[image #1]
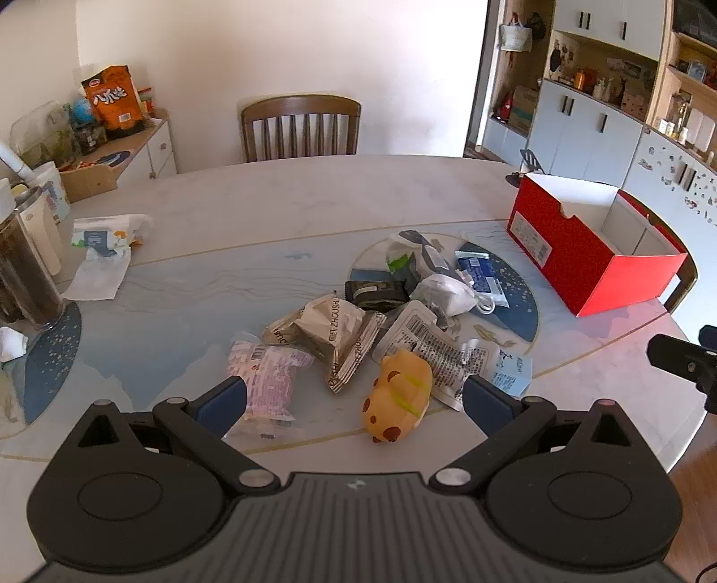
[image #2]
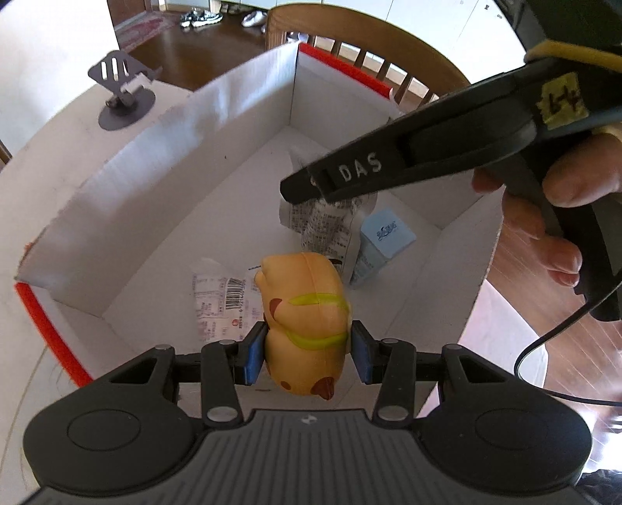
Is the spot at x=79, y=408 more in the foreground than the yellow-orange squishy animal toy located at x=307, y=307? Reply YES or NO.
YES.
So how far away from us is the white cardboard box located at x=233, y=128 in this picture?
It's about 0.216 m away.
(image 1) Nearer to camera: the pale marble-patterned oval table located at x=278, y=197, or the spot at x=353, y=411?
The spot at x=353, y=411, it seems.
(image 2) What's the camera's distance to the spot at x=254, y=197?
I'd say 0.255 m.
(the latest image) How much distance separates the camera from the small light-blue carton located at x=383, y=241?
Depth: 0.179 m.
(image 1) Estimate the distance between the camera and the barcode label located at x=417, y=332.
Looks like 0.297 m.
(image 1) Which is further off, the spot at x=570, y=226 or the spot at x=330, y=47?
The spot at x=330, y=47 is further.
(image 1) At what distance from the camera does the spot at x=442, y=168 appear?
0.683 m or so.
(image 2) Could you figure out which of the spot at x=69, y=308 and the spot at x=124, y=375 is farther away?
My answer is the spot at x=69, y=308.
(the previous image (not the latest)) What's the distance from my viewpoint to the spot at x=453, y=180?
Maybe 0.637 m.
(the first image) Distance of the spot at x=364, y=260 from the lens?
Roughly 0.428 m.
